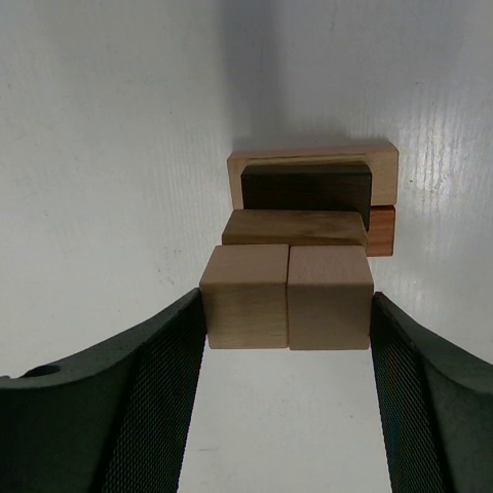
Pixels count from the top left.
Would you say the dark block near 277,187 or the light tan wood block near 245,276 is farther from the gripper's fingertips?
dark block
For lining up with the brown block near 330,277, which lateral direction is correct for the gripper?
right
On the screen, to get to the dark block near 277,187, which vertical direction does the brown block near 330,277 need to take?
up
